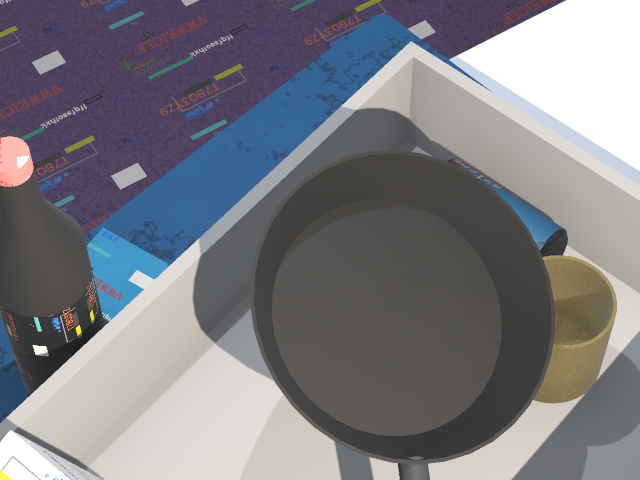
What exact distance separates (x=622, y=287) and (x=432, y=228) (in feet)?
0.696

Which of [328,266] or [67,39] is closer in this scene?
[328,266]

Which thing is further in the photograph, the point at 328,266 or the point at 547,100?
the point at 547,100

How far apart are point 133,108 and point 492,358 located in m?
1.395

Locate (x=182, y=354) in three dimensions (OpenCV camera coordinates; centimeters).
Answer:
(-11.4, 9.5, 132.6)

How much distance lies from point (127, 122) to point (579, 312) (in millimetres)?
1317

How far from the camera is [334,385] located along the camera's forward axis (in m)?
1.194

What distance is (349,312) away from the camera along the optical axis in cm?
121.3

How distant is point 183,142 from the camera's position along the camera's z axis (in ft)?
8.171

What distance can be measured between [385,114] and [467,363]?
261mm

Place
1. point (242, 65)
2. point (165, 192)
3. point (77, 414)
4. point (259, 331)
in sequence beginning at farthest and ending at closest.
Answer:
point (242, 65)
point (165, 192)
point (77, 414)
point (259, 331)

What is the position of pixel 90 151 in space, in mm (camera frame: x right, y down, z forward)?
(-357, -138, 2482)

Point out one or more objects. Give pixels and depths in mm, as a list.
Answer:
- pan (402, 308): 1226 mm

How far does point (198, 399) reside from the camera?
51.53 inches

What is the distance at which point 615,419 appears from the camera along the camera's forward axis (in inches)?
51.05

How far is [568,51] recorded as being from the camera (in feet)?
4.982

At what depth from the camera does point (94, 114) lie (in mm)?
2522

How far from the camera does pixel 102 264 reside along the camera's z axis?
4.445 ft
